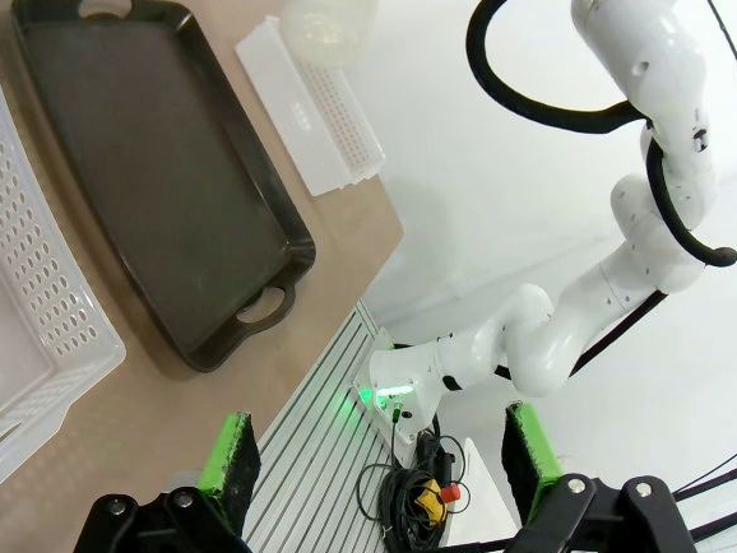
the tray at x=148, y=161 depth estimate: 0.41 metres
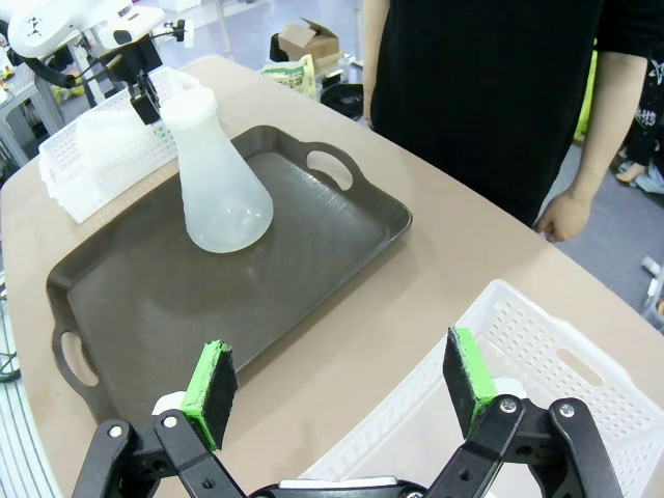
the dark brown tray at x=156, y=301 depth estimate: 0.39 metres
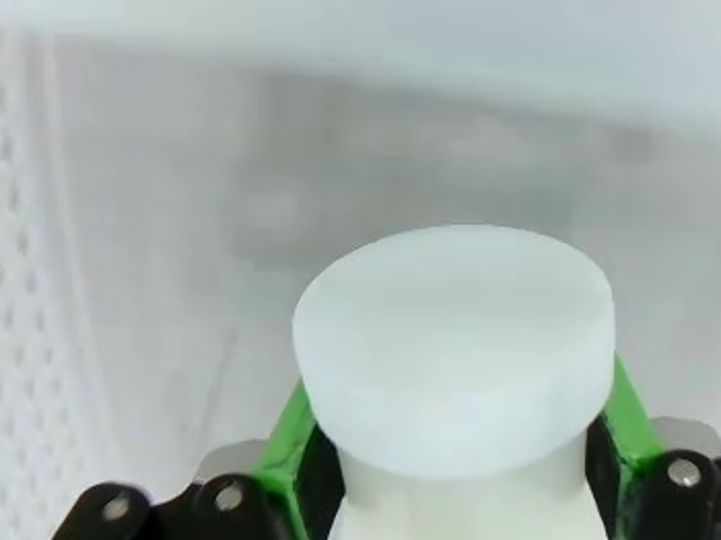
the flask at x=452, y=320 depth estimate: 0.12 metres
